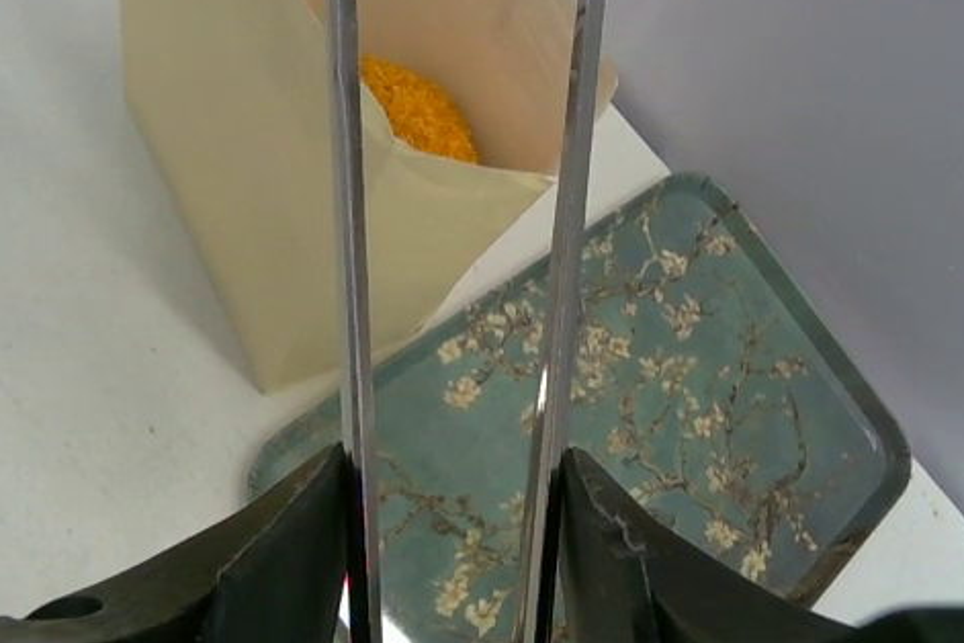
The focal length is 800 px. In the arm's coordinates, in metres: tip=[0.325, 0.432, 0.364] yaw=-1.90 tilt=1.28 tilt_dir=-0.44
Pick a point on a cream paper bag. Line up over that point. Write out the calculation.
Cream paper bag: pixel (467, 35)
Going straight down, the gripper lands at: (263, 611)
Gap right in the picture ≈ 0.038 m
Gap up in the picture ≈ 0.222 m
Picture right, in the arm's axes = (cos(yaw), sin(yaw)) = (cos(-1.90), sin(-1.90)) = (-0.323, -0.946)
Picture up, in the arm's axes = (-sin(yaw), cos(yaw)) = (0.946, -0.323)
Move = gap right × picture right + gap up × picture up = 0.038 × (-0.323, -0.946) + 0.222 × (0.946, -0.323) = (0.198, -0.108) m
Goal = tip + move = (0.325, 0.432) + (0.198, -0.108) = (0.523, 0.324) m
Distance to move = √(0.198² + (-0.108)²) = 0.226 m
Lined up to begin with (within 0.02 m)? 0.226 ≥ 0.02, so no
